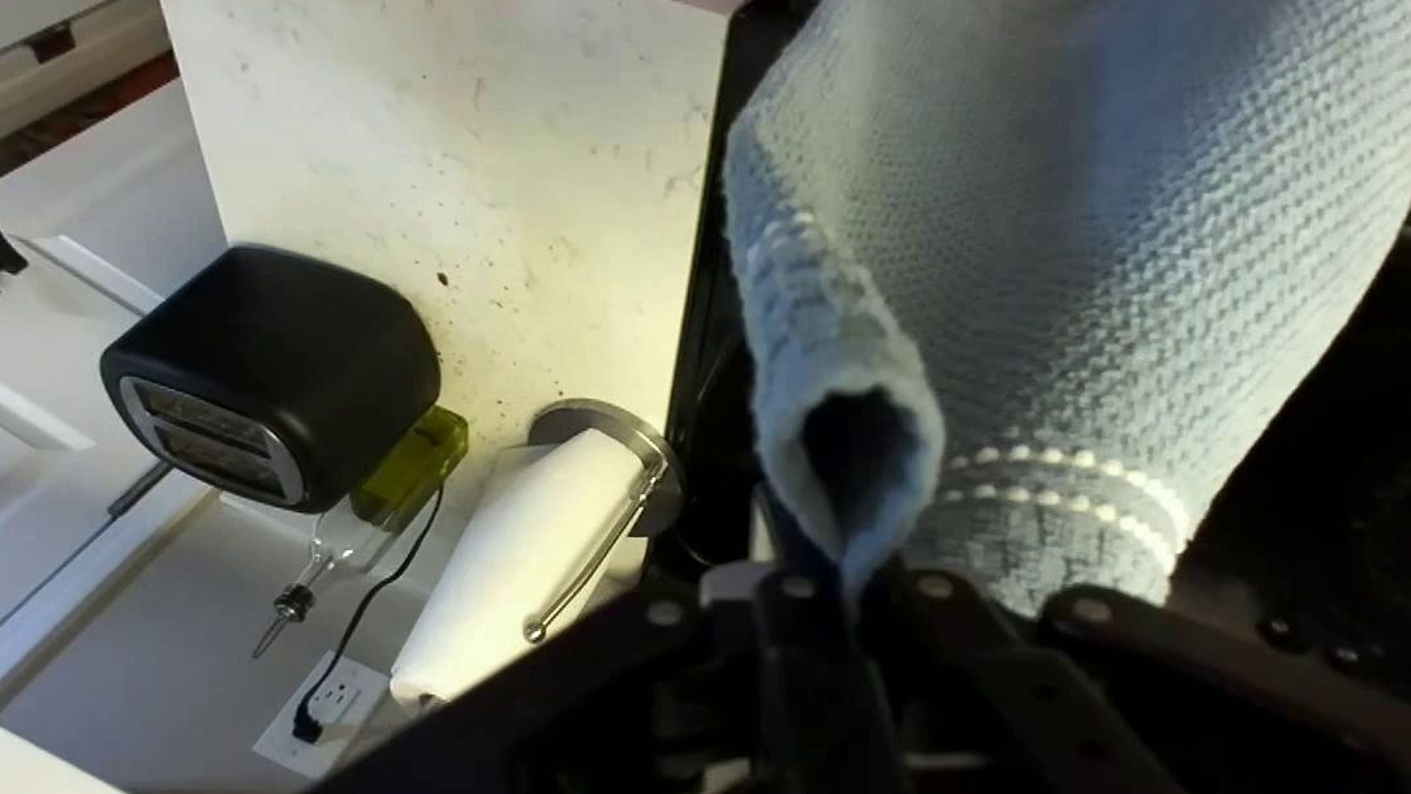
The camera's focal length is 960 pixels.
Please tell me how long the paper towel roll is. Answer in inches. The estimated length of the paper towel roll is 11.6 in.
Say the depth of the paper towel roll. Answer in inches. The depth of the paper towel roll is 32.8 in.
